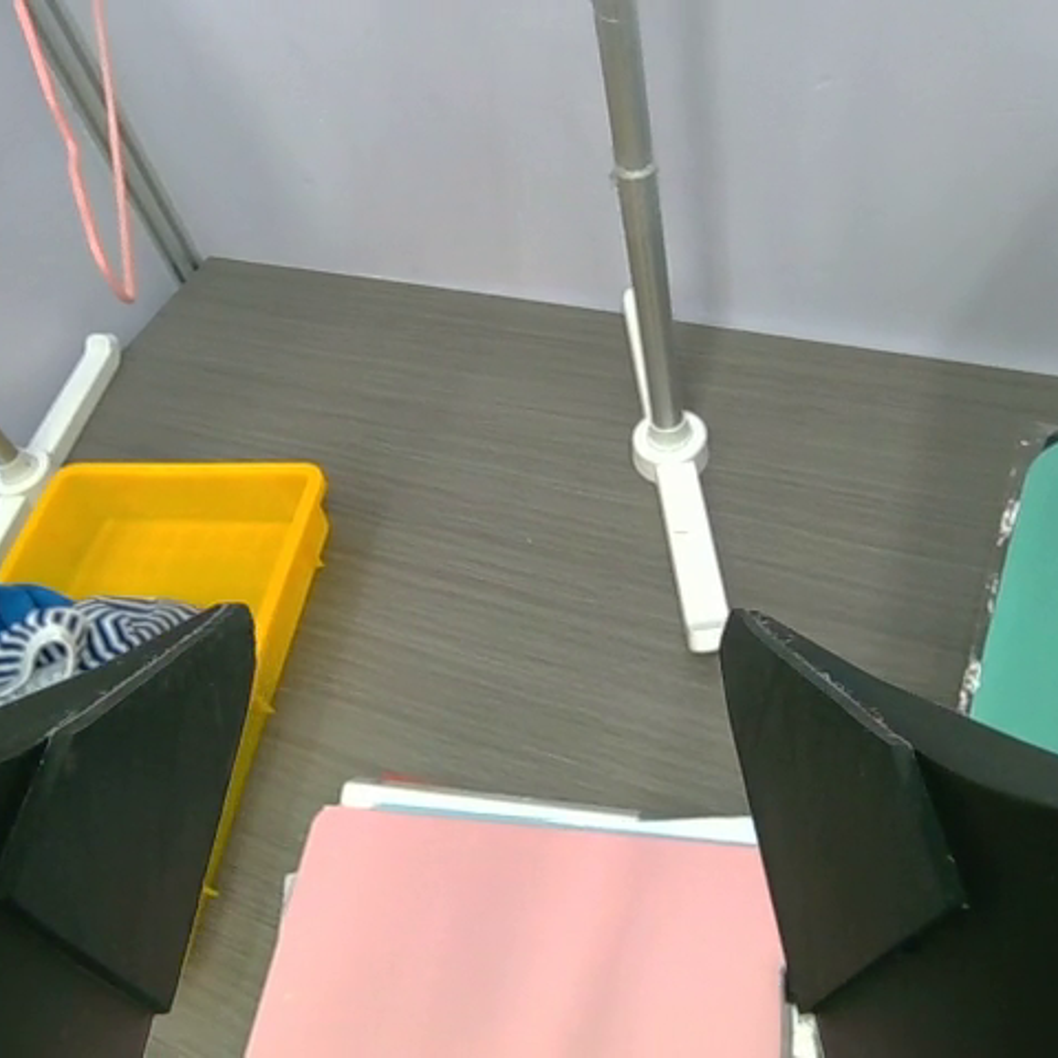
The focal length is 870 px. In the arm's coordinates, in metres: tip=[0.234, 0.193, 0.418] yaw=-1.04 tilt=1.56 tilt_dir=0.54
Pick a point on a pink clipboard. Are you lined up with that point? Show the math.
Pink clipboard: pixel (439, 937)
Going straight down, the gripper lands at: (648, 1024)
Error right in the image ≈ -0.113 m
Error up in the image ≈ 0.047 m
Image right, in the arm's axes = (cos(yaw), sin(yaw)) = (cos(-1.04), sin(-1.04)) = (0.506, -0.862)
Image up, in the arm's axes = (-sin(yaw), cos(yaw)) = (0.862, 0.506)
Move = error right × image right + error up × image up = -0.113 × (0.506, -0.862) + 0.047 × (0.862, 0.506) = (-0.017, 0.121) m
New position = tip + move = (0.234, 0.193) + (-0.017, 0.121) = (0.217, 0.314) m
Distance to move = √((-0.017)² + 0.121²) = 0.122 m
Lined up (within 0.02 m)? 0.122 ≥ 0.02, so no
